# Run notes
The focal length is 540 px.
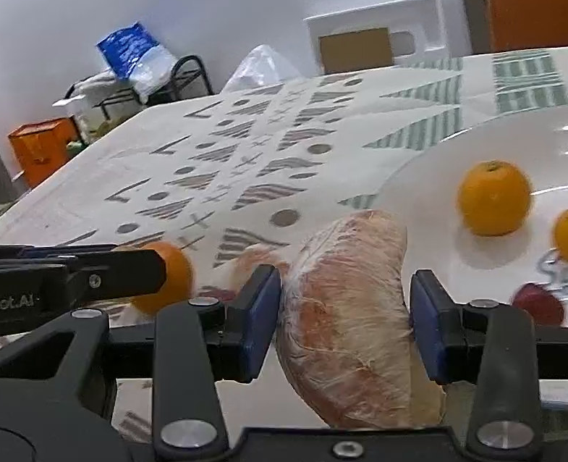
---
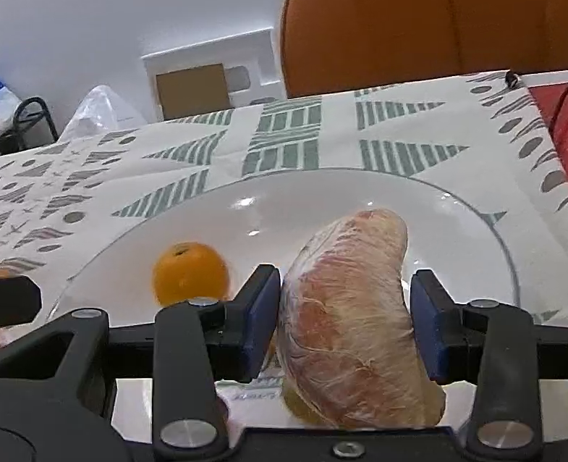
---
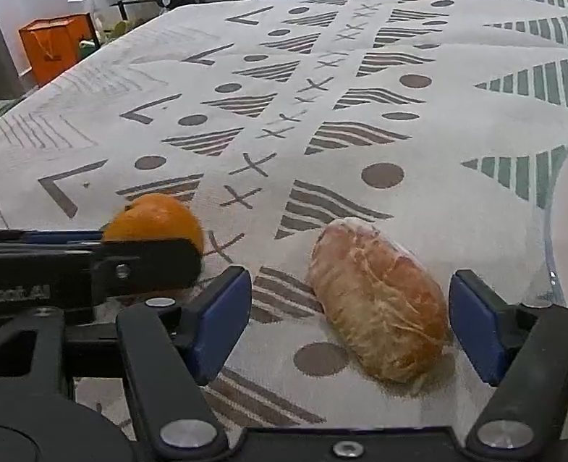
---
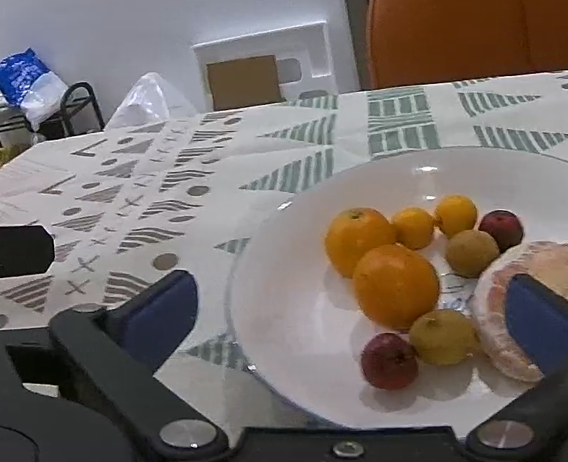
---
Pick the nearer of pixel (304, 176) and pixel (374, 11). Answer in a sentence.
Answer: The closer one is pixel (304, 176).
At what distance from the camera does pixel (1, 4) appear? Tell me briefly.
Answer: Around 1795 millimeters.
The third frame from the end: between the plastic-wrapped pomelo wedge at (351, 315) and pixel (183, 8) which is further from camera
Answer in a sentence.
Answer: It would be pixel (183, 8).
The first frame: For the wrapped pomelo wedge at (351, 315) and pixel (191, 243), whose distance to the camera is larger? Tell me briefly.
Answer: Looks like pixel (191, 243).
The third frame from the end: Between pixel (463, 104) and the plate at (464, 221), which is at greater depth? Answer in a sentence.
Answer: Pixel (463, 104) lies farther out.
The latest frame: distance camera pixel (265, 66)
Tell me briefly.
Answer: 1706 millimeters or so.
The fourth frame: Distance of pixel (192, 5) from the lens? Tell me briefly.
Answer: Around 1686 millimeters.
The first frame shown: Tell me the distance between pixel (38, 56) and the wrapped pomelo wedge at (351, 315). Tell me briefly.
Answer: Roughly 2614 millimeters.
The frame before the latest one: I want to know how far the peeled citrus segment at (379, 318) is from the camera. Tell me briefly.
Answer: Around 171 millimeters.
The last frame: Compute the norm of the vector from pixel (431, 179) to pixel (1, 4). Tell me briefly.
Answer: ~2095 millimeters
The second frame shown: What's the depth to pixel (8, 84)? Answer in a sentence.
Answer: Its depth is about 1856 millimeters.
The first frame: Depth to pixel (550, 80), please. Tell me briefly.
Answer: Close to 383 millimeters.
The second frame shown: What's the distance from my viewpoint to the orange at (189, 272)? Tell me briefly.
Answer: Around 254 millimeters.
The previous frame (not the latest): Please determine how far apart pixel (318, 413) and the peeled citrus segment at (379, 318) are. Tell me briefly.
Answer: About 36 millimeters apart.
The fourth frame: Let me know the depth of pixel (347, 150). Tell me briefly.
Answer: Approximately 426 millimeters.
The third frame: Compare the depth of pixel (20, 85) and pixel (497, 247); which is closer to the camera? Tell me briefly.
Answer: Pixel (497, 247), by the look of it.
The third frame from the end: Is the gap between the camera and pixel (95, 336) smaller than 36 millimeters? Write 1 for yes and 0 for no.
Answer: 0
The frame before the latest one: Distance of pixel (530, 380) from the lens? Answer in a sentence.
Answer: It's roughly 69 millimeters from the lens.
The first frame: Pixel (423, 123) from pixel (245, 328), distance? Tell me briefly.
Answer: Around 327 millimeters.
